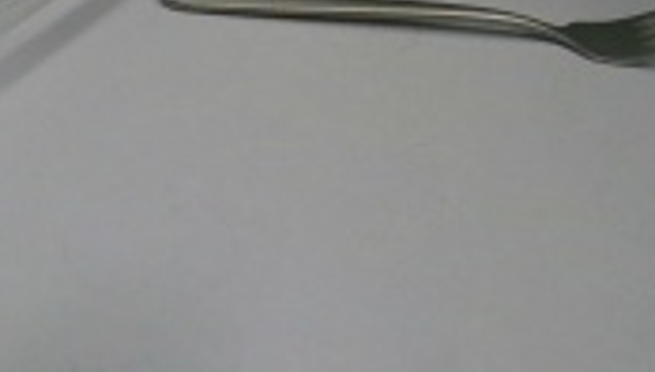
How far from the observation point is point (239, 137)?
222 millimetres

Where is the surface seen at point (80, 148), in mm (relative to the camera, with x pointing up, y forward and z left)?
(10, 206, 63)

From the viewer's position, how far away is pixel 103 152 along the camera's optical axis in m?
0.207

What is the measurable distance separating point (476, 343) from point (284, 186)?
62 mm

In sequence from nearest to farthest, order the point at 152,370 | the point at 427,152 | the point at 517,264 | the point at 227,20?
the point at 152,370, the point at 517,264, the point at 427,152, the point at 227,20

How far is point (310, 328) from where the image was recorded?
0.589ft

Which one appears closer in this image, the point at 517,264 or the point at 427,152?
the point at 517,264

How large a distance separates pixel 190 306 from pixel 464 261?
0.229 ft

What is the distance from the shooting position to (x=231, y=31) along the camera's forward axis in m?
0.258

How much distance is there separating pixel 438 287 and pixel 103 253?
0.258ft

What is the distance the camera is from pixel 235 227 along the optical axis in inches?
7.75

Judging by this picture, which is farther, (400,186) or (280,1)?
(280,1)

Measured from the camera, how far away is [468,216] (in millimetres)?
217

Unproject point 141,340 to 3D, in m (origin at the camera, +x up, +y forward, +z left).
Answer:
(-0.032, 0.167, 0.039)

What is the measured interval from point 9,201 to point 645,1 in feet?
0.786

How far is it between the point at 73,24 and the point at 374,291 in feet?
0.411

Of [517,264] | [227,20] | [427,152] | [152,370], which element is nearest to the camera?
[152,370]

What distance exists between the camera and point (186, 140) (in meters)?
0.217

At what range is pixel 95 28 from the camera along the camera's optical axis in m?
0.245

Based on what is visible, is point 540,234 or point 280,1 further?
point 280,1

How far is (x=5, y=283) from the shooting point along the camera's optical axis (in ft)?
0.558

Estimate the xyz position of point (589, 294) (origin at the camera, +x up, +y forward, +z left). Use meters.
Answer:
(-0.027, 0.206, -0.062)

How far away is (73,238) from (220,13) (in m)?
0.107
